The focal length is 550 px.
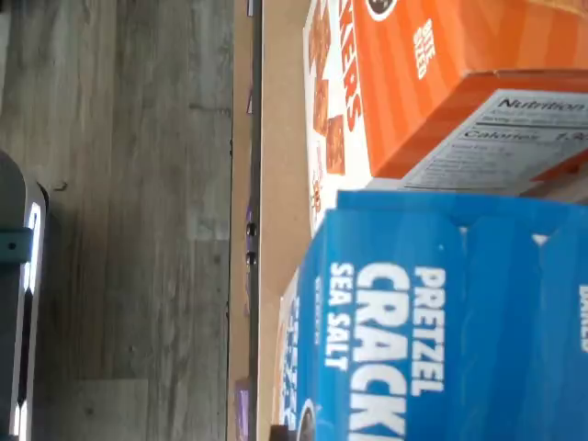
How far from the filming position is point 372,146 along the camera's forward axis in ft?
0.656

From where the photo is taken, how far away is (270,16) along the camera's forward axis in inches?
14.10

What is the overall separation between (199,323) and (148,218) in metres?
0.220

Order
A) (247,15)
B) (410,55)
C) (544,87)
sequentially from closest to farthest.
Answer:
(544,87), (410,55), (247,15)

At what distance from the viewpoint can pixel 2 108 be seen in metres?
1.041

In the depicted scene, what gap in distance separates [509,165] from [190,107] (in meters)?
0.983

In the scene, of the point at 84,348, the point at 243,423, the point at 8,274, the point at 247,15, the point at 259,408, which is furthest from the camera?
the point at 247,15

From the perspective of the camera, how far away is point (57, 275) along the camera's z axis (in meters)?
0.991

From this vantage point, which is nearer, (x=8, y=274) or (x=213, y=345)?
(x=8, y=274)

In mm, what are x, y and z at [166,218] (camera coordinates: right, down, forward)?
(-255, -23, 1046)

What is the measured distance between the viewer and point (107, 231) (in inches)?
40.24

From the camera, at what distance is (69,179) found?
103.1 centimetres

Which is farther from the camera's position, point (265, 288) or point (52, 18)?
point (52, 18)

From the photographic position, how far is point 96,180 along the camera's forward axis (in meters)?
1.039

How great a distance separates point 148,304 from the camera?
1.005 meters

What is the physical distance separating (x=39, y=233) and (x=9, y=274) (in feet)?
0.227

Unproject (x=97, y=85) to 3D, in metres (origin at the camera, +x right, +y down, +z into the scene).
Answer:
(-0.395, -0.280, 1.080)

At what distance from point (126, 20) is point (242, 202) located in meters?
0.459

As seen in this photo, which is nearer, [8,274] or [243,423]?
[8,274]

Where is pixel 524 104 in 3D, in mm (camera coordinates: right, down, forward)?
(58, -33, 144)

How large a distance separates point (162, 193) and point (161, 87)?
217 mm

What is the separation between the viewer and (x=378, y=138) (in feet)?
0.631

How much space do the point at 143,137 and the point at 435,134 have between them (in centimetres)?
98.3
